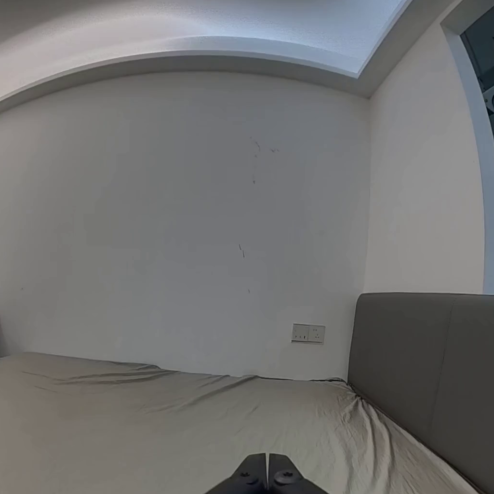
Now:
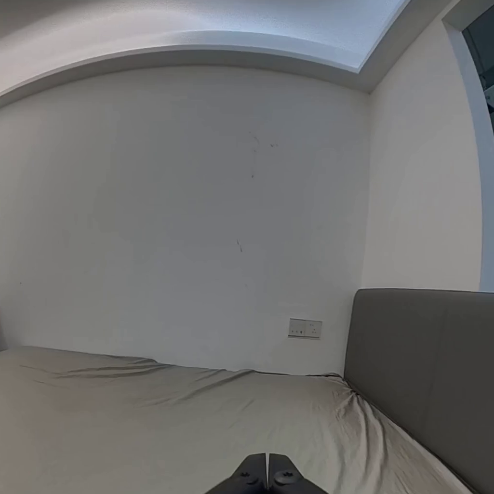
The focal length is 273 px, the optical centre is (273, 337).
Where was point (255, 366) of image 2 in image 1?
[258, 371]
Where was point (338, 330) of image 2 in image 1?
[341, 335]
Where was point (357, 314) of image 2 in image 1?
[361, 319]
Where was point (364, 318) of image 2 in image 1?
[368, 322]
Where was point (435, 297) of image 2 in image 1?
[440, 300]
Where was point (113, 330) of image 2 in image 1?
[116, 337]
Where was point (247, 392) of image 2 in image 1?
[251, 397]
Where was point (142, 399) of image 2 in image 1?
[147, 406]
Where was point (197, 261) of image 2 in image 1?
[200, 267]
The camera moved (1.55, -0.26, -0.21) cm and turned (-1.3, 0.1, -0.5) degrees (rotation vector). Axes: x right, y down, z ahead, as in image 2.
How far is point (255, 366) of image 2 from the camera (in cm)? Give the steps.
Match in image 1: (258, 371)
Lens distortion: small
With the camera's turn undone = (258, 371) rotated by (1.3, -0.1, 0.5) degrees = (257, 365)
Parallax in x = 257 - 255 = 2 px, too small to triangulate
Estimated depth ≈ 146.4 cm
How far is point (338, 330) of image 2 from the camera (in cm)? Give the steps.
Match in image 1: (341, 335)
Lens distortion: small
With the camera's turn undone = (341, 335) rotated by (1.3, -0.1, 0.5) degrees = (341, 329)
Parallax in x = 341 - 338 = 3 px, too small to triangulate
Estimated depth ≈ 148.5 cm
